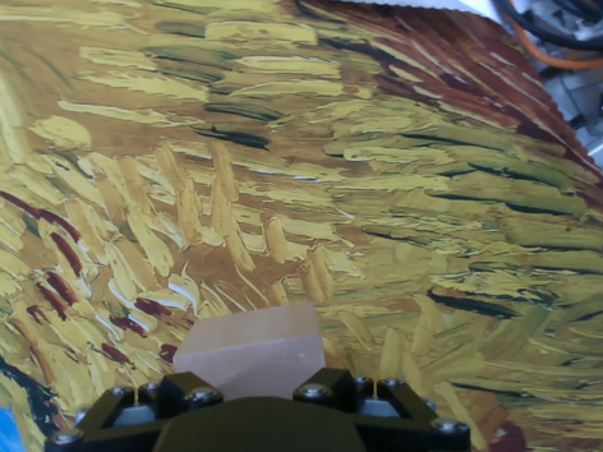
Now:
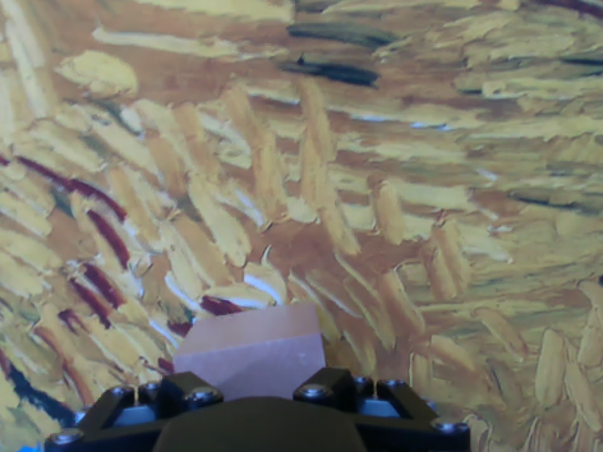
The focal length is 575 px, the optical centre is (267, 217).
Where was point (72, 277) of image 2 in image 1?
[38, 281]
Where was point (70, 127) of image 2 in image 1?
[40, 170]
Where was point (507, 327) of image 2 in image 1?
[360, 325]
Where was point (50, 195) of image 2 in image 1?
[23, 221]
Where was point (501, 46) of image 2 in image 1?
[358, 123]
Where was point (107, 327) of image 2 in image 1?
[64, 319]
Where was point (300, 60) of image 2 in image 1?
[213, 128]
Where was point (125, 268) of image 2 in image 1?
[78, 276]
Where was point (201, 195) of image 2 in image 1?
[137, 224]
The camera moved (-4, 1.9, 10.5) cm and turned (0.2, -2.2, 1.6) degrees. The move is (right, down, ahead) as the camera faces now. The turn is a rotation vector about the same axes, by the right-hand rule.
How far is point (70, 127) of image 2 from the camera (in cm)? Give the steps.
Same point in image 1: (40, 170)
Lens distortion: small
With the camera's turn undone = (40, 170) rotated by (-0.2, 2.2, -1.6) degrees = (64, 179)
Shift in y = 179 - 127 = 52 px
Pixels from centre = 179 - 217 = -38 px
Depth = (focal length * move down - pixels from centre * move ahead) / shift = (575 * 1.9 - (-38) * 10.5) / 52 = (1092.5 - (-399)) / 52 = 1491.5 / 52 = 28.7 cm
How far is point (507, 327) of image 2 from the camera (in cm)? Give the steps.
Same point in image 1: (360, 325)
Lens distortion: small
With the camera's turn undone = (360, 325) rotated by (-0.2, 2.2, -1.6) degrees = (386, 325)
Shift in x = 386 - 507 = -121 px
Pixels from centre = 386 - 267 = 119 px
Depth = (focal length * move right - pixels from centre * move ahead) / shift = (575 * (-4) - 119 * 10.5) / (-121) = (-2300 - 1249.5) / (-121) = -3549.5 / (-121) = 29.3 cm
